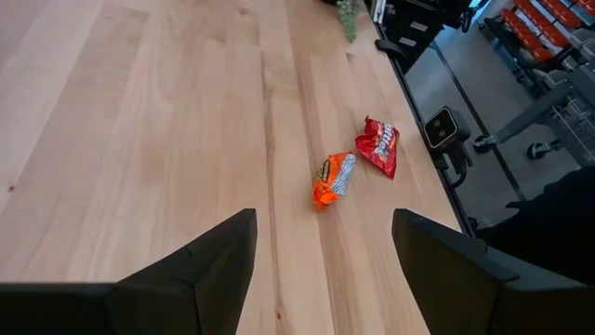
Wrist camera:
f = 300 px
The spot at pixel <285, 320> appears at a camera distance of 226 millimeters.
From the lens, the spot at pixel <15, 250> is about 191 millimeters away.
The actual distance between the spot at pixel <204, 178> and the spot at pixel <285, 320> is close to 137 millimeters.
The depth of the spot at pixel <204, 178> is 269 millimeters.
